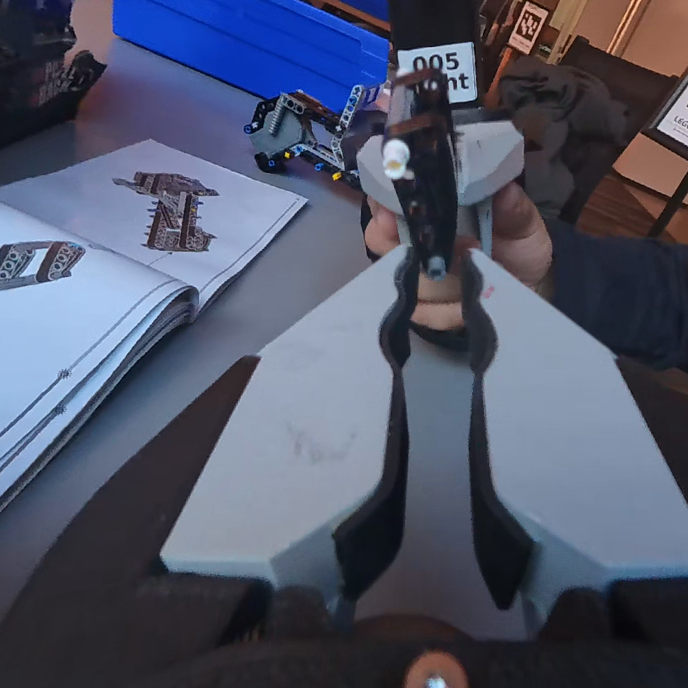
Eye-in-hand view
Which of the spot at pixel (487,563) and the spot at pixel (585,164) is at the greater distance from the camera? the spot at pixel (585,164)
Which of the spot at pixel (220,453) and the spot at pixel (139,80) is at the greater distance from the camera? the spot at pixel (139,80)
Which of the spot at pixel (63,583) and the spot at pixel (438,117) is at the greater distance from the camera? the spot at pixel (438,117)
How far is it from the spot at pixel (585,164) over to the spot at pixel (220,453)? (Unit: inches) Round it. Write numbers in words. fifty-seven inches
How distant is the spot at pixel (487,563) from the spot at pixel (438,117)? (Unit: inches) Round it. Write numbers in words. four inches
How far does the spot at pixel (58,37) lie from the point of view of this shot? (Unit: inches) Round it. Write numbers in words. fifteen inches
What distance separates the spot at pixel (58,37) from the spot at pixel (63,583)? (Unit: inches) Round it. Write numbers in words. sixteen inches
